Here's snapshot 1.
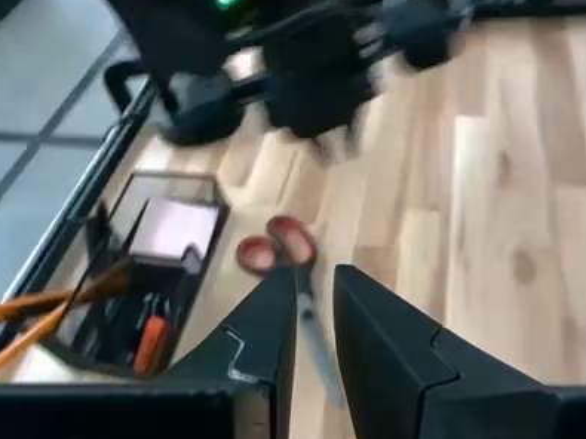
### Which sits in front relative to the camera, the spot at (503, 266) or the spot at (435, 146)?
The spot at (503, 266)

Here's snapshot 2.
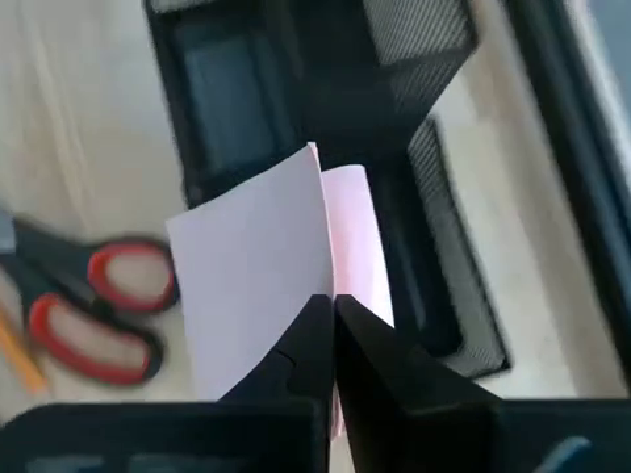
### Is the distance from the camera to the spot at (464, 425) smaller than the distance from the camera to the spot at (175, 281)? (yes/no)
Yes

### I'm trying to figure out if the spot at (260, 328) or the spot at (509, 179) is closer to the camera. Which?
The spot at (260, 328)

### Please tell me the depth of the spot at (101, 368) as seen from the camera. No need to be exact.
196 mm

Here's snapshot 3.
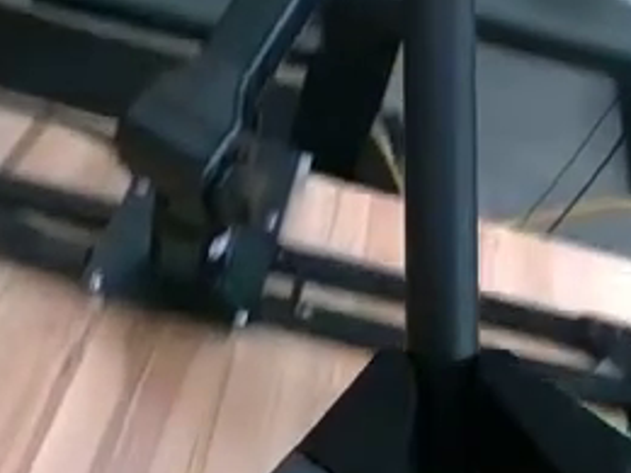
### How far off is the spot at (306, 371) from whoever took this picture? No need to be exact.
573 mm

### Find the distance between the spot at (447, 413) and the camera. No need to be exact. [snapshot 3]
101 mm

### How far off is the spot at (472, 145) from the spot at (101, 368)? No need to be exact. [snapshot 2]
211 mm

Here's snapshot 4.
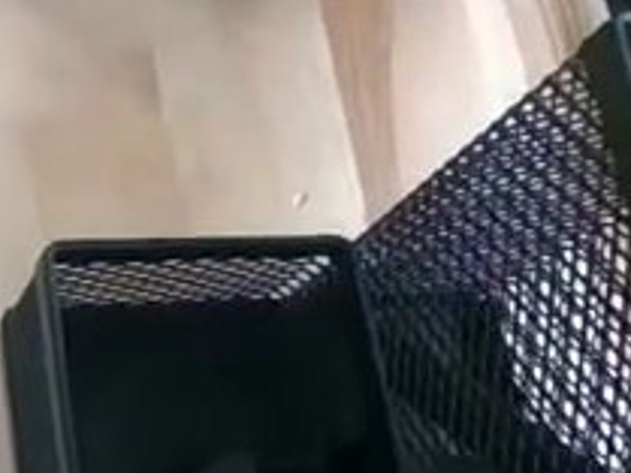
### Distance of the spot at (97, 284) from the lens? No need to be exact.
149 mm

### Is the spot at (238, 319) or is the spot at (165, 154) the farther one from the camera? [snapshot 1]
The spot at (165, 154)

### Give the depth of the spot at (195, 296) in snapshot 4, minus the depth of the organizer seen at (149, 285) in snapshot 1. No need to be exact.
-304 mm

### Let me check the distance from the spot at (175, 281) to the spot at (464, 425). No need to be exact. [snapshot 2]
177 mm

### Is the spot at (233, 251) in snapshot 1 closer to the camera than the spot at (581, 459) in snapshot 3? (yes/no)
No

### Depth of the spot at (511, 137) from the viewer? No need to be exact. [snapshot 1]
530 mm

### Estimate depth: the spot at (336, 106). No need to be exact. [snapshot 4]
220 mm

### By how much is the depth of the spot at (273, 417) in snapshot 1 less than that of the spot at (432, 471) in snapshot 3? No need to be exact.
43 mm

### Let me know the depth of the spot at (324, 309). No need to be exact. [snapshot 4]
168 mm

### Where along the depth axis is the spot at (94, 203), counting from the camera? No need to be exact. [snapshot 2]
205 mm

